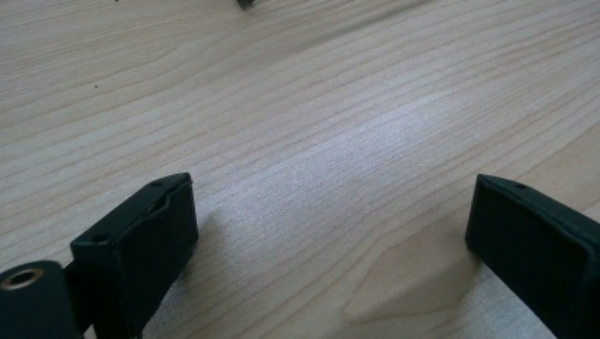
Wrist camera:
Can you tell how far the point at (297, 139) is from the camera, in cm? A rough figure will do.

Approximately 12 cm.

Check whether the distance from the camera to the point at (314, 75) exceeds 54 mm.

Yes.

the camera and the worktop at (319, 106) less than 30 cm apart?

Yes.

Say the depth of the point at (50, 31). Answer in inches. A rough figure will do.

Approximately 6 in.

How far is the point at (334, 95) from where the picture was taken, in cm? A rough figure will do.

Approximately 13 cm.

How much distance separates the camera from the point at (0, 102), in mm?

Approximately 126 mm.

